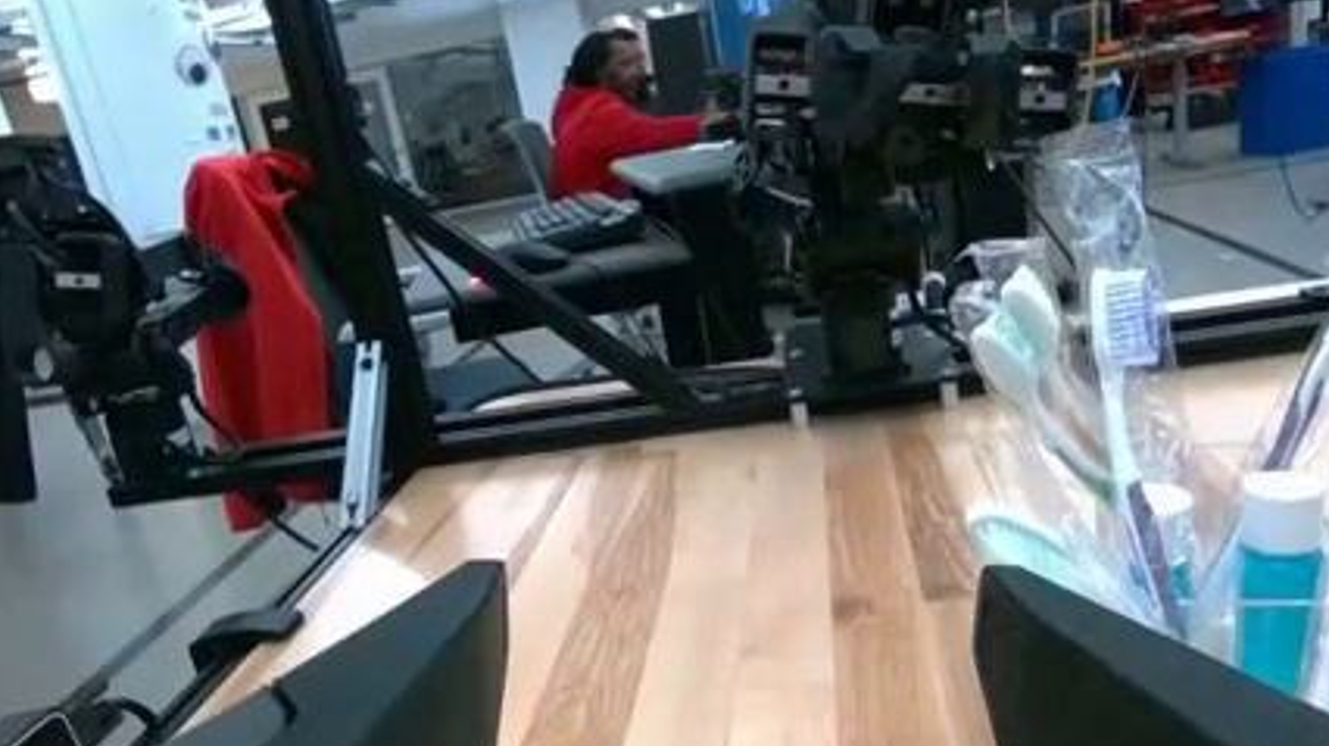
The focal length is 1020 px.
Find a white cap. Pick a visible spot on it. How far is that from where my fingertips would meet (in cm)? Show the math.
Where the fingertips would meet: pixel (743, 605), depth ~ 10.9 cm
White cap: pixel (1280, 491), depth ~ 30.2 cm
Forward = object depth - fingertip depth = 30.2 - 10.9 = 19.3 cm
Right of the fingertips ~ 18.0 cm
Down from the fingertips ~ -0.1 cm
Distance = sqrt(forward**2 + right**2 + down**2) = sqrt(19.3**2 + 18.0**2 + (-0.1)**2) = 26.4 cm
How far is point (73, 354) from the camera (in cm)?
81.7
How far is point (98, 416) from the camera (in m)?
0.853
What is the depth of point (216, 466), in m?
0.873
